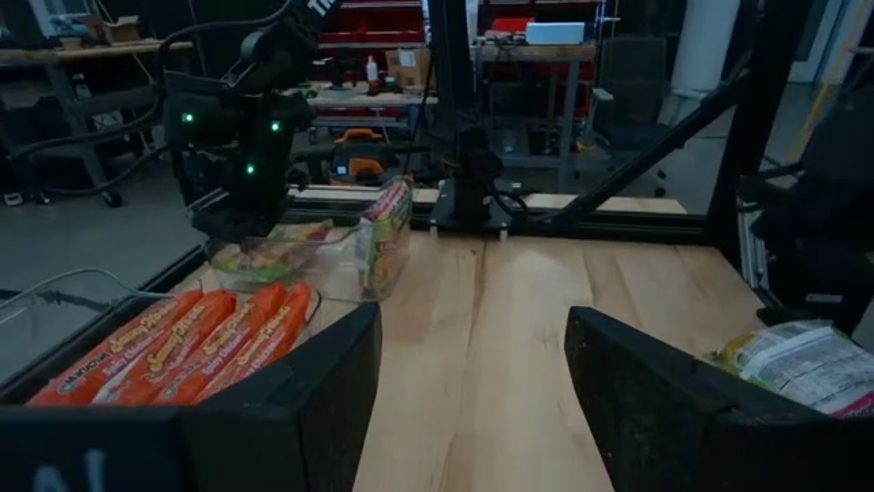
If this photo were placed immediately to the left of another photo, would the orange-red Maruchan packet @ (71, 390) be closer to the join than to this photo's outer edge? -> no
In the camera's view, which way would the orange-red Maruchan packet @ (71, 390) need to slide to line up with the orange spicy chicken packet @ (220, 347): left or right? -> right
